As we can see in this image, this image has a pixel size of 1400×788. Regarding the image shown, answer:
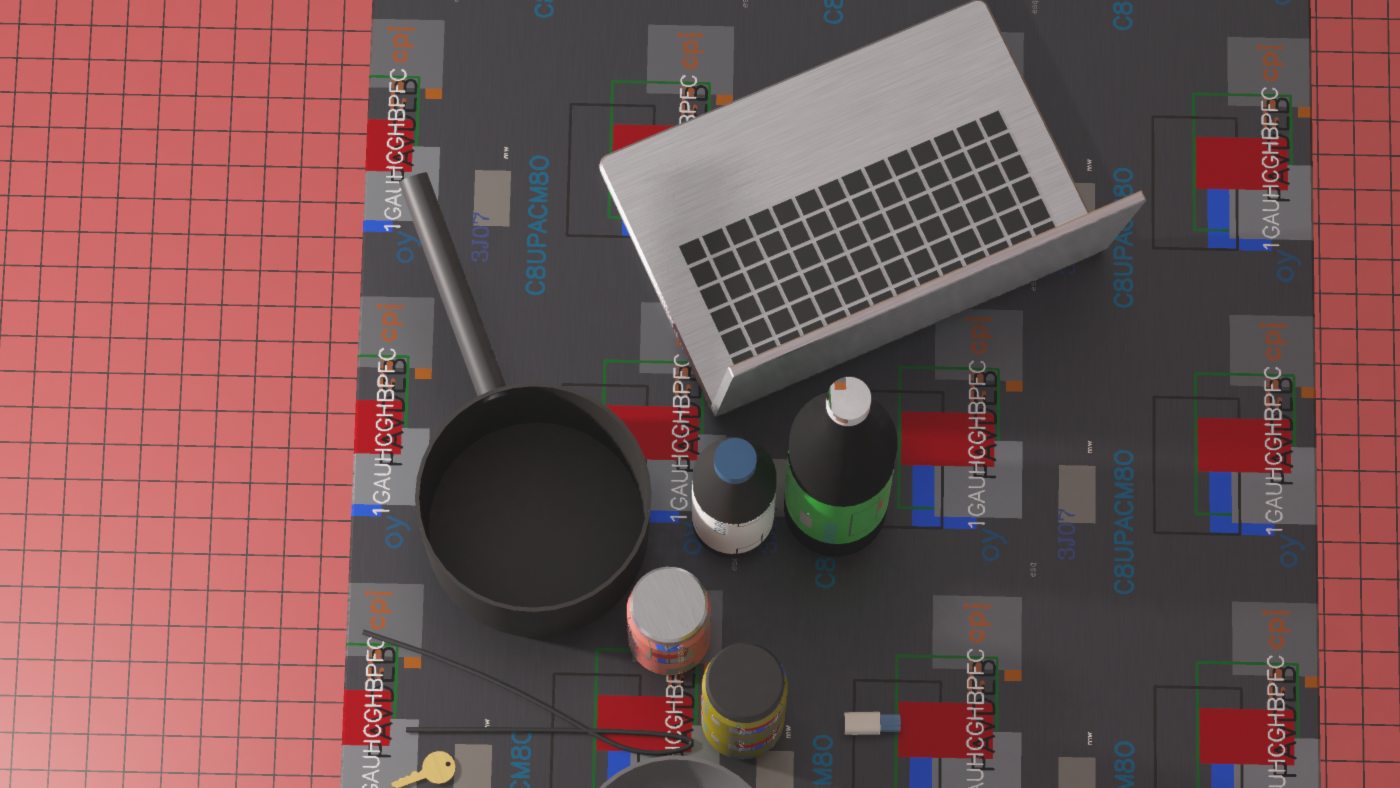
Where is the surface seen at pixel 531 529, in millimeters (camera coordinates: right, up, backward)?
(-124, -100, -3605)

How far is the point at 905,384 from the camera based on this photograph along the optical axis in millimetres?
3640

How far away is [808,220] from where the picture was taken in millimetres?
3661

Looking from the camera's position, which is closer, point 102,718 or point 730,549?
point 730,549

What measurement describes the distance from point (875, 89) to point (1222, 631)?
0.485 metres

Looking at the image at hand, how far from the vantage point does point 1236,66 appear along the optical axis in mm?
3708

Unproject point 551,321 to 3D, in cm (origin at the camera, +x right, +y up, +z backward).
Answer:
(-11.1, 5.4, -365.2)

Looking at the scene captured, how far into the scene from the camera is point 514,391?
11.640ft

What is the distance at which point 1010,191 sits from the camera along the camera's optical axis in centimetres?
366.8

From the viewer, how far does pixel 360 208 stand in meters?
4.593

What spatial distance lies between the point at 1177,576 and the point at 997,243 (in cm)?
28.4

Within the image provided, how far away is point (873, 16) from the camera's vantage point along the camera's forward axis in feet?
12.197

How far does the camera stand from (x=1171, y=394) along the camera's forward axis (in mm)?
3639

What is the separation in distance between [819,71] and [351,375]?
3.209 ft

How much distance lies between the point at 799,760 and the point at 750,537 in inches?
6.57

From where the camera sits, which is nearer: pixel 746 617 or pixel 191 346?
pixel 746 617

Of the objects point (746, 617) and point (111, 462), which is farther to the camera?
point (111, 462)

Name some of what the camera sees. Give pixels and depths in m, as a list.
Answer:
- laptop (853, 206): 3.665 m
